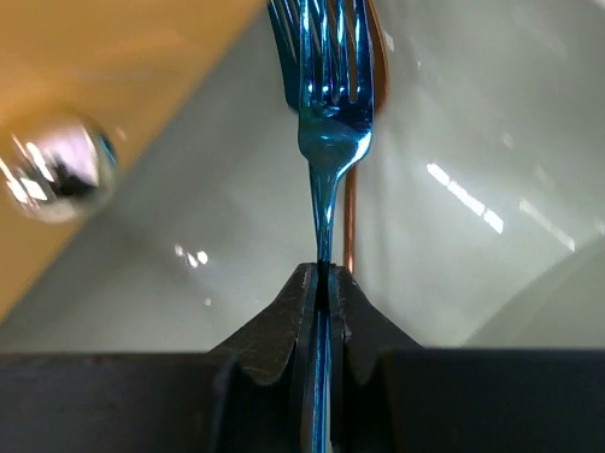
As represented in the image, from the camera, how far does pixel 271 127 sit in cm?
22.1

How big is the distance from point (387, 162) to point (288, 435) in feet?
0.538

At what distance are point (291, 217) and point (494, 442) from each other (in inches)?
7.75

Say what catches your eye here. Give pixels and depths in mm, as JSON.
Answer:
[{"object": "shiny knob", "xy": [50, 163], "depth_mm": 92}, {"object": "pale drawer tray", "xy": [520, 211], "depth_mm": 200}, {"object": "copper utensil", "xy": [351, 223], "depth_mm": 214}, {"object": "metallic blue fork", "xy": [324, 103], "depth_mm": 135}]

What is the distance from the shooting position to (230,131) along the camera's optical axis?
21.9 cm

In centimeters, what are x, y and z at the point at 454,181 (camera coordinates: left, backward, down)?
(-6.7, -20.5, -2.0)

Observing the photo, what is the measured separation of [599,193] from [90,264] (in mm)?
245

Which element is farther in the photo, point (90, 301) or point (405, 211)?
point (90, 301)

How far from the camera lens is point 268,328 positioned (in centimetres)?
9.3

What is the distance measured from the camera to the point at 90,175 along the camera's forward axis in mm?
95

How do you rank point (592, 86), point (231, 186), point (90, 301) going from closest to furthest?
point (592, 86) → point (231, 186) → point (90, 301)

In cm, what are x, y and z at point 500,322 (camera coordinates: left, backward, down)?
(-8.8, -20.8, 4.2)

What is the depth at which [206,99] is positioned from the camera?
21.1 cm

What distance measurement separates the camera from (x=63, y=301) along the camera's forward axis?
0.857ft

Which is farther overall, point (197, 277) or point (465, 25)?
point (197, 277)

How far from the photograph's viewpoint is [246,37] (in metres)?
0.205

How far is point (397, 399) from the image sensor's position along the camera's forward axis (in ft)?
0.108

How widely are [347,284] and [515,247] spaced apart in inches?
4.52
